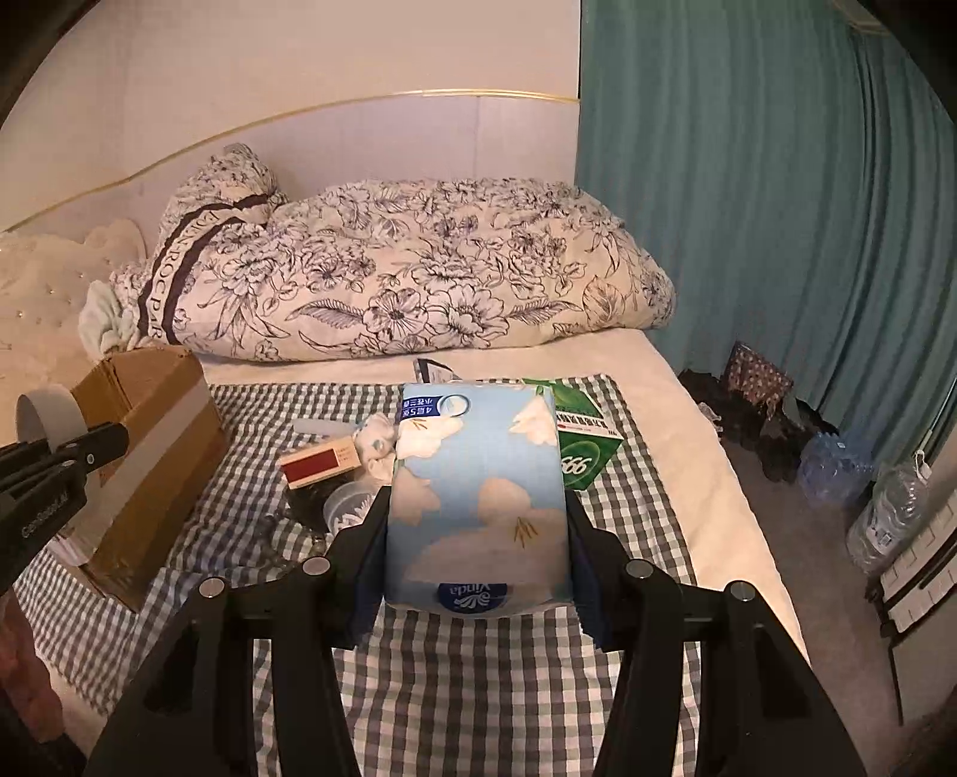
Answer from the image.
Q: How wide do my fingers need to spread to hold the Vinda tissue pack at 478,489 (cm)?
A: 4.9cm.
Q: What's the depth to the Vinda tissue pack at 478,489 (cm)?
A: 10.2cm.
